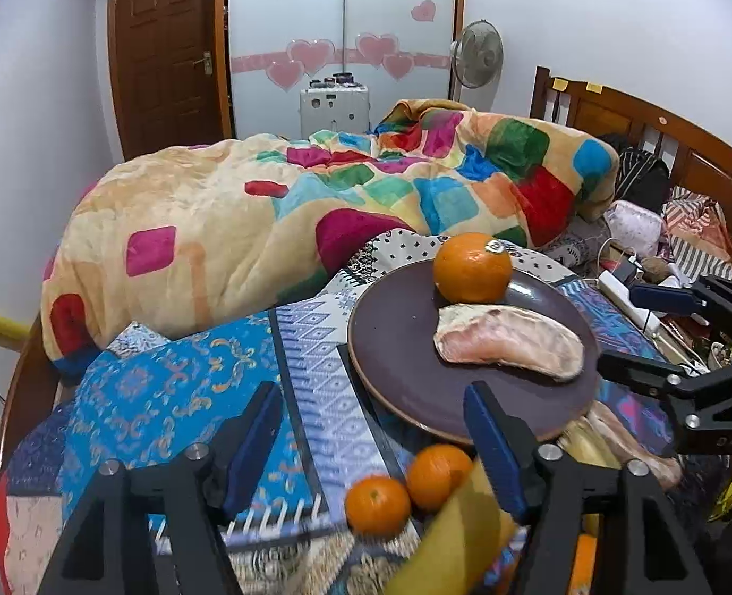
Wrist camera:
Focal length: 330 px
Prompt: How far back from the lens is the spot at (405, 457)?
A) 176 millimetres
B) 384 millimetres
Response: A) 176 millimetres

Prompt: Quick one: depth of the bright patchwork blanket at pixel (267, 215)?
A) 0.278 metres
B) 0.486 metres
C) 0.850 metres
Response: B) 0.486 metres

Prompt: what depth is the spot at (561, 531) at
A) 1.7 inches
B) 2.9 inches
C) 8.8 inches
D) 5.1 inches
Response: A) 1.7 inches

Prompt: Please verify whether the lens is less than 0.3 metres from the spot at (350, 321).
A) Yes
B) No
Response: A) Yes

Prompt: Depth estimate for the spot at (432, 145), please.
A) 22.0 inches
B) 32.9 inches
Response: B) 32.9 inches

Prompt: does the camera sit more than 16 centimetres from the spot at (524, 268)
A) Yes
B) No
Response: A) Yes

